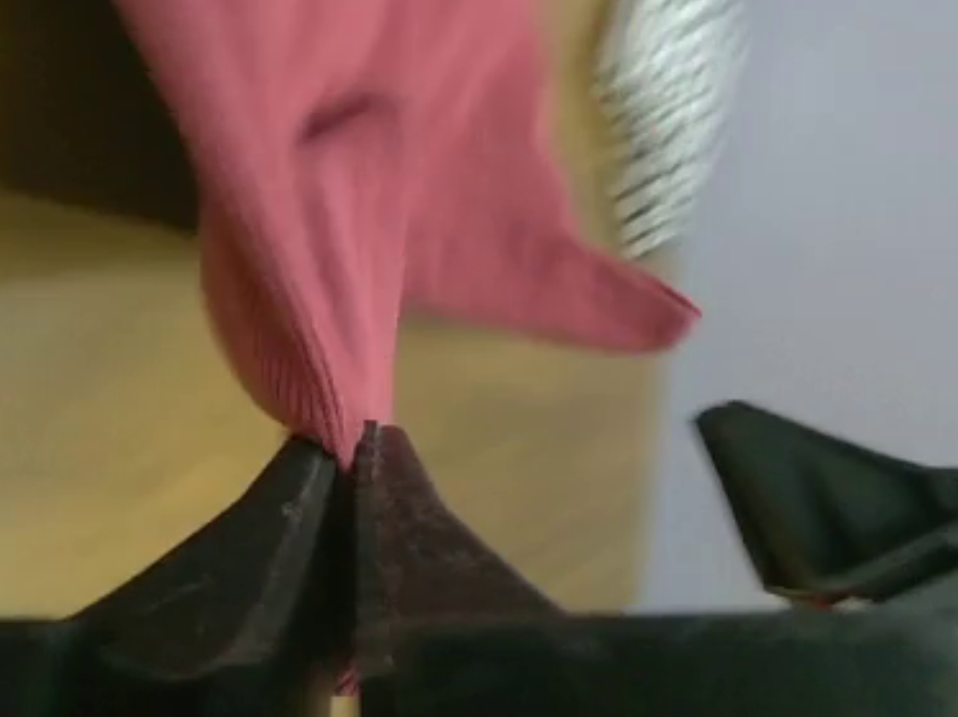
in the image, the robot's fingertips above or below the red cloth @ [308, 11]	below
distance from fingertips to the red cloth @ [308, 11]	20.1 cm
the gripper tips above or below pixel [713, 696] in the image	above
